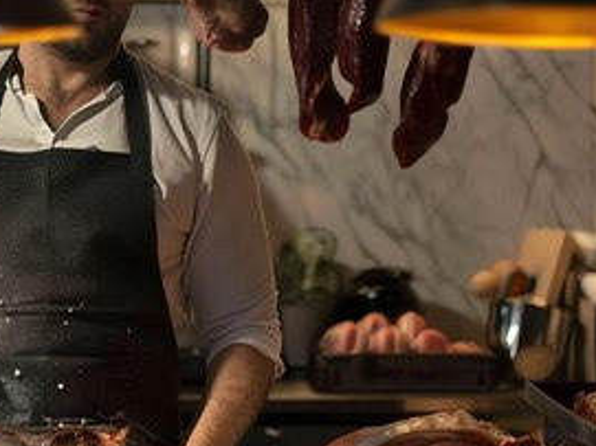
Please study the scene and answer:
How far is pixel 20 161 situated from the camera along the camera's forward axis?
392 centimetres

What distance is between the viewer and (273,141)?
6285 millimetres

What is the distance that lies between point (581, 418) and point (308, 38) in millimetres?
1055

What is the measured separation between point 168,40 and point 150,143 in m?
2.17

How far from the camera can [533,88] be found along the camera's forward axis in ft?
20.9

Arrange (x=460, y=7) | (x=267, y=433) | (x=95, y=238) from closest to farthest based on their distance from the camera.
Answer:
(x=460, y=7) < (x=95, y=238) < (x=267, y=433)

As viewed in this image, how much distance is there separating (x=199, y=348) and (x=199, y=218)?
71.9 inches

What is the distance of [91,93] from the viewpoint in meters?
4.00

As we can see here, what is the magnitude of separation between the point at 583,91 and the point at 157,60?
1376 millimetres

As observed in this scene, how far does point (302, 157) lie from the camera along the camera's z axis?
20.7 ft

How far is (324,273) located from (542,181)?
2.70ft

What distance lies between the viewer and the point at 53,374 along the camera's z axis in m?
3.84

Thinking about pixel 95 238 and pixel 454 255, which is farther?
pixel 454 255

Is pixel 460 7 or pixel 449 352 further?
pixel 449 352

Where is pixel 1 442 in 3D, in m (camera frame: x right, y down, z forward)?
(-0.43, 0.32, 2.86)

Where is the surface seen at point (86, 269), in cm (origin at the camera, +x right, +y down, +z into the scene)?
(-41, 9, 389)

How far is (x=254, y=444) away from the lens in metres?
5.43

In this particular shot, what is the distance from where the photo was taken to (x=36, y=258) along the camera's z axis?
3886mm

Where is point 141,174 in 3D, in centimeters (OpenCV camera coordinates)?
(-31, -10, 395)

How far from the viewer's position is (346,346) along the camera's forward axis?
5735mm

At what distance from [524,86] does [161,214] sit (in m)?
2.65

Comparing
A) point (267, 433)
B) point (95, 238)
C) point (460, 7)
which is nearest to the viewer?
point (460, 7)

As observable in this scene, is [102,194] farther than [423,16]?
Yes
